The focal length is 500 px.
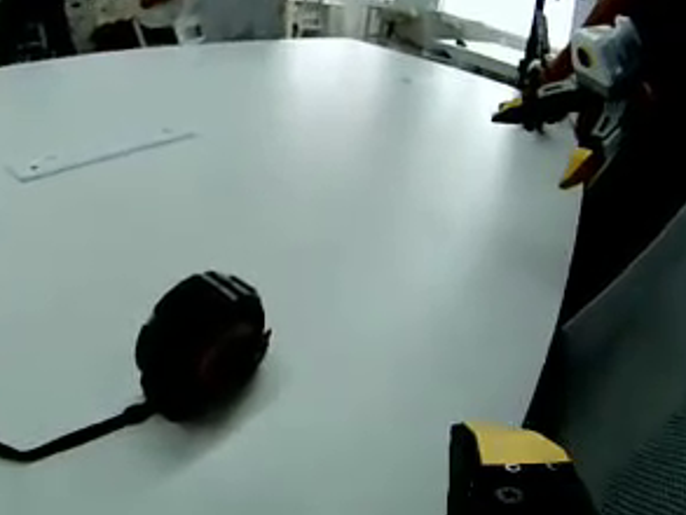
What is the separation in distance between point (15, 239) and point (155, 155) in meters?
0.27

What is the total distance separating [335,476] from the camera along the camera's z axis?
30.3 cm

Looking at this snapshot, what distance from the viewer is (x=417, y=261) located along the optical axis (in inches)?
21.77

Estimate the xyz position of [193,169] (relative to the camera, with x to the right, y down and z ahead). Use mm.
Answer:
(-196, -116, 631)

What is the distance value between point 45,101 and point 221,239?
1.770ft

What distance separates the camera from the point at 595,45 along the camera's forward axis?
45.4 cm

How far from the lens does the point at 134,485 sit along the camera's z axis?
25.4 cm

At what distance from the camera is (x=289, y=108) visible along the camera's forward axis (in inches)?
37.82

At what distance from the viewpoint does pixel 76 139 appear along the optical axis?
640 millimetres

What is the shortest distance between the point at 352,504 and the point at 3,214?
44.1 centimetres

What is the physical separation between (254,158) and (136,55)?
76.7cm

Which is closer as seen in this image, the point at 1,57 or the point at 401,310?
the point at 401,310

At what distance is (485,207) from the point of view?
740 mm

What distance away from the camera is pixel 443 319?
472mm

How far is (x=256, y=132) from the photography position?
0.81 meters

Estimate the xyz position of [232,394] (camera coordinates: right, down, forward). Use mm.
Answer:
(-72, 96, 335)

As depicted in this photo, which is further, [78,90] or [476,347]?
[78,90]

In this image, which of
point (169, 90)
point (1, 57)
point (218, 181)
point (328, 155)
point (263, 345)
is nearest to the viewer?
point (263, 345)

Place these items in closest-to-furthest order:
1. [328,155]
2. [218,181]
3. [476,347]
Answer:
[476,347] < [218,181] < [328,155]

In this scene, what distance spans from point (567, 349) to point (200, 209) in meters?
0.43

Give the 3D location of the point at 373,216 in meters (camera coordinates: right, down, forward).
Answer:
(0.038, -0.049, 0.623)

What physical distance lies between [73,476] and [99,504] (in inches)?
0.97

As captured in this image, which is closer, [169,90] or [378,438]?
[378,438]
